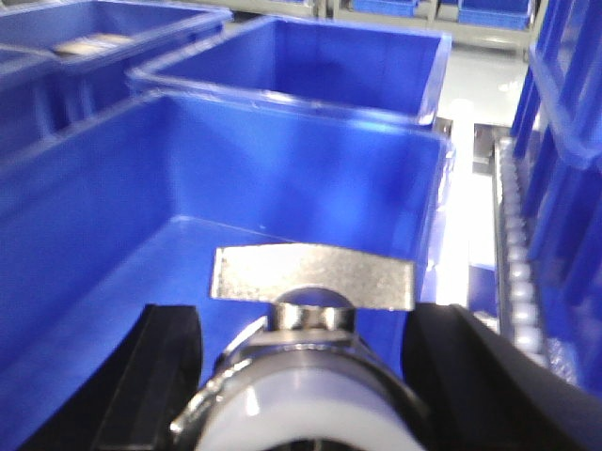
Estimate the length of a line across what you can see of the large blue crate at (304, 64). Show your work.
Physical size ≈ 34.0 cm
Edge pixels: (177, 51), (442, 80)
Apparent size = √((442 − 177)² + (80 − 51)²) = 267 px
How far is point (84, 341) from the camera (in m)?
0.407
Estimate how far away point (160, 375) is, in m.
0.087
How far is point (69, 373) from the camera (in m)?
0.381
